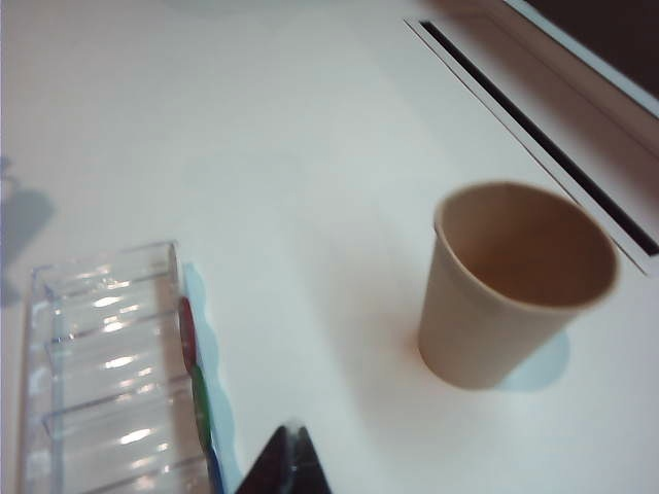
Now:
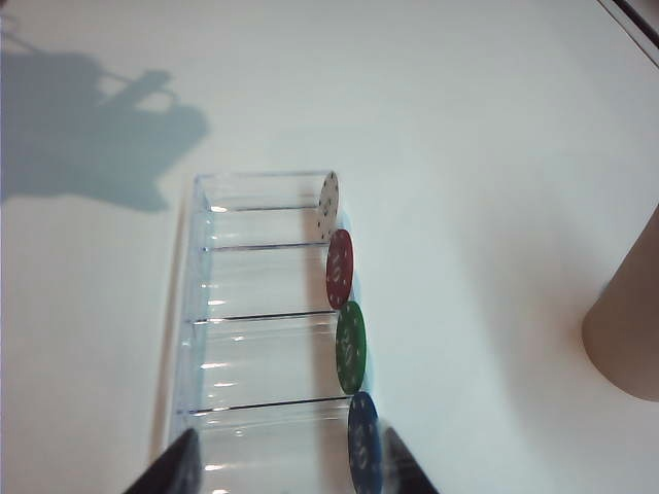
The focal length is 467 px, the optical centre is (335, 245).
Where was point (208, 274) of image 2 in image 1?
[60, 365]
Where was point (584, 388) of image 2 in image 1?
[421, 391]
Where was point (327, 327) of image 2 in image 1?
[186, 392]
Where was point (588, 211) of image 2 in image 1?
[415, 231]
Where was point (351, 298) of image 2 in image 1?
[197, 364]
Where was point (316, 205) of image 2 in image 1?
[167, 272]
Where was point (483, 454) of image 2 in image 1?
[338, 474]
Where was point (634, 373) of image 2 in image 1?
[454, 370]
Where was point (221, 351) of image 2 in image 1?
[81, 439]
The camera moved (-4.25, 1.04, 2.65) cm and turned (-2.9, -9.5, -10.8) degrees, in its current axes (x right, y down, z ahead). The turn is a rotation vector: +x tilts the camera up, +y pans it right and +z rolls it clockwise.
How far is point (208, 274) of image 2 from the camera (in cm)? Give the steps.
In image 1: (60, 365)
Lens distortion: small
Corrected for the turn = (60, 365) rotated by (2.9, 9.5, 10.8) degrees = (144, 290)
Parallax in x = 144 − 208 = -64 px
Pixels from centre = 144 − 335 = -191 px
Depth = (focal length × move right − pixels from centre × move ahead) / parallax = (467 × (-4.25) − (-191) × 2.65) / (-64) = (-1984.75 − (-506.15)) / (-64) = -1478.6 / (-64) = 23.1 cm
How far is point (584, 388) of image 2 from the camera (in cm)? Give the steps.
In image 1: (421, 391)
Lens distortion: small
Corrected for the turn = (421, 391) rotated by (2.9, 9.5, 10.8) degrees = (474, 392)
Parallax in x = 474 − 584 = -110 px
Pixels from centre = 474 − 335 = 139 px
Depth = (focal length × move right − pixels from centre × move ahead) / parallax = (467 × (-4.25) − 139 × 2.65) / (-110) = (-1984.75 − 368.35) / (-110) = -2353.1 / (-110) = 21.4 cm
